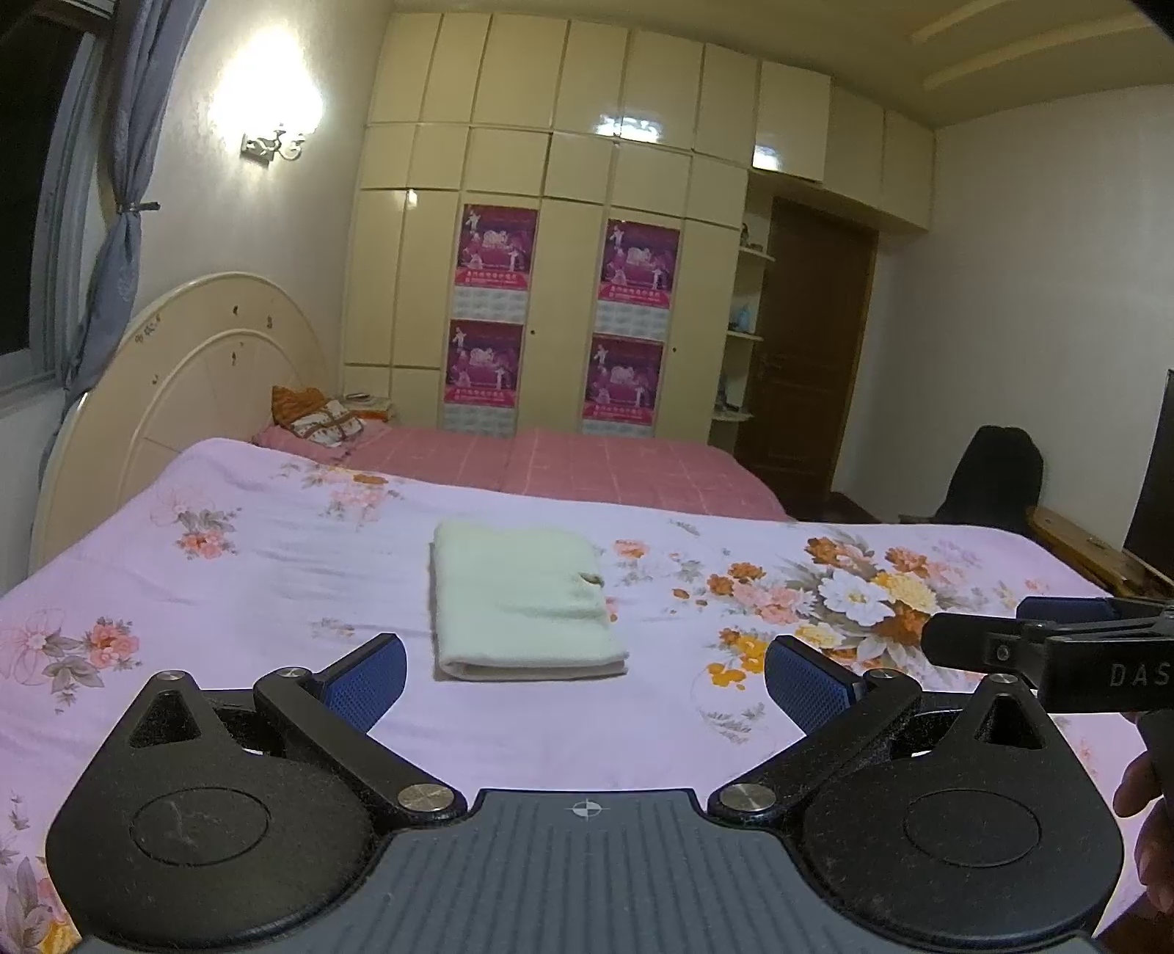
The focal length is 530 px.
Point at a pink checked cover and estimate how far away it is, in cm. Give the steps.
Pixel: (666, 475)
Opposite edges: (509, 458), (766, 486)
Span in the image = √((766 - 509)² + (486 - 458)²) = 259 px
Physical span ≈ 105.7 cm
Depth = focal length · physical span / span in the image = 530 · 105.7 / 259 = 216.3 cm
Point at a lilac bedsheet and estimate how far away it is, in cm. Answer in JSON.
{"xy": [254, 561], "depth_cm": 57.5}
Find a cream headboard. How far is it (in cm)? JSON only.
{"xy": [193, 369], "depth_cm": 125.9}
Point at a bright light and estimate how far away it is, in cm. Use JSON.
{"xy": [250, 107], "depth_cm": 116.7}
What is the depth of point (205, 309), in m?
1.26
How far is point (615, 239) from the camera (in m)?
2.65
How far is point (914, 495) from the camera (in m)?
2.90
